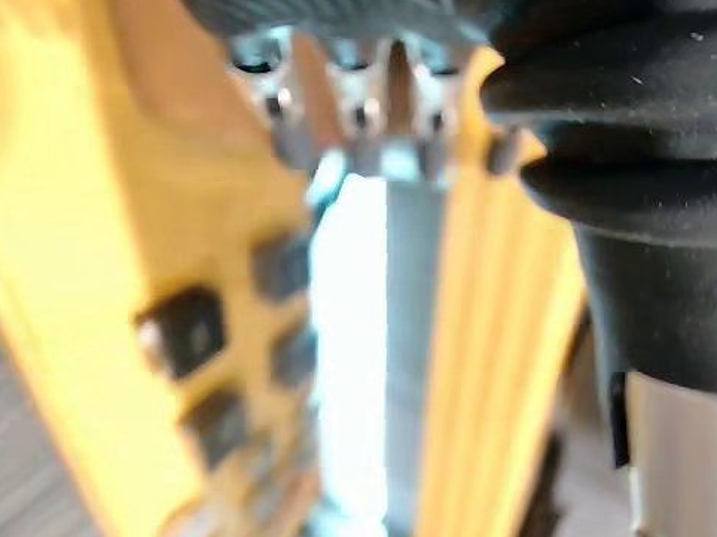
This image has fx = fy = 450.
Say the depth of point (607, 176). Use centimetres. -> Looks like 6.5 centimetres.
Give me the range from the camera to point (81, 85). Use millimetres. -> 480 millimetres or so.
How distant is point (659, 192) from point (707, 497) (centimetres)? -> The distance is about 6.2 centimetres.
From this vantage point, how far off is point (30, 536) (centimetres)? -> It's 87.5 centimetres away.
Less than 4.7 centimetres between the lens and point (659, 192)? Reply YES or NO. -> NO
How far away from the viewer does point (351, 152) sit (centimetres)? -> Estimated at 17.3 centimetres.
